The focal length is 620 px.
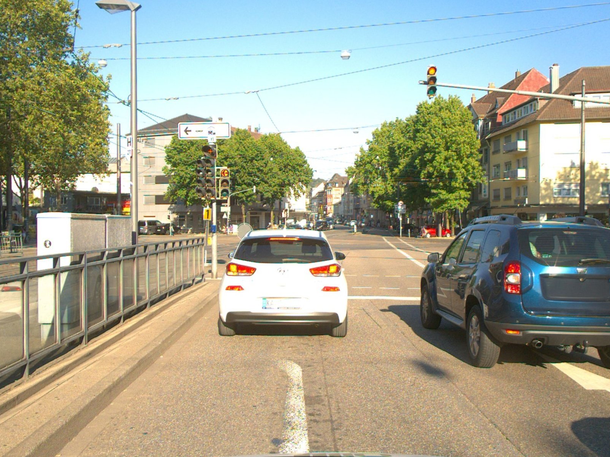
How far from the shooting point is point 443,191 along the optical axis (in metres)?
67.1

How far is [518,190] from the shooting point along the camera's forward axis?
65566 millimetres

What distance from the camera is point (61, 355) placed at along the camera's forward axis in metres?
6.17

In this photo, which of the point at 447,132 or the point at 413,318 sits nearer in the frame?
the point at 413,318

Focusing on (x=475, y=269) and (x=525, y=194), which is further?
(x=525, y=194)

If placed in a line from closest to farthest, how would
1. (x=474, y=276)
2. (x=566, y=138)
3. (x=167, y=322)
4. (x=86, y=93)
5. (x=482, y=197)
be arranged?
(x=474, y=276), (x=167, y=322), (x=86, y=93), (x=566, y=138), (x=482, y=197)

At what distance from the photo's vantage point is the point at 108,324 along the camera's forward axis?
7770mm

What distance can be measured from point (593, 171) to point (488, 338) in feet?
191

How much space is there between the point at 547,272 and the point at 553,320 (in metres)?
0.47

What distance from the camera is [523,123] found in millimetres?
62287

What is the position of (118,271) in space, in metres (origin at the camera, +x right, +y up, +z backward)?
(-2.41, -0.54, -7.99)

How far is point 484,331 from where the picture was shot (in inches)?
256

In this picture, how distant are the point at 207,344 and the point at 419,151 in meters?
62.8

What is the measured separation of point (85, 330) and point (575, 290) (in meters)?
5.17

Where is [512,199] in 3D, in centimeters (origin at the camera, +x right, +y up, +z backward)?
(2261, 304, -6675)

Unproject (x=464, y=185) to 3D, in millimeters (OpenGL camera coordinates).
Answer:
(17482, 4517, -67304)

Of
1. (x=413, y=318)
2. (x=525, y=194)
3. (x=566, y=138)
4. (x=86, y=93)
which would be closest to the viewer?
(x=413, y=318)

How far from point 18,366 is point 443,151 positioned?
6480 cm

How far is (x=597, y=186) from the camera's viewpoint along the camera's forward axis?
5853 centimetres

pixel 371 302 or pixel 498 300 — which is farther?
pixel 371 302

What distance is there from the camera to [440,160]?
6459cm

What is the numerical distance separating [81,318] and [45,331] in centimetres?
37

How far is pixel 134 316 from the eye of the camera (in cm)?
878
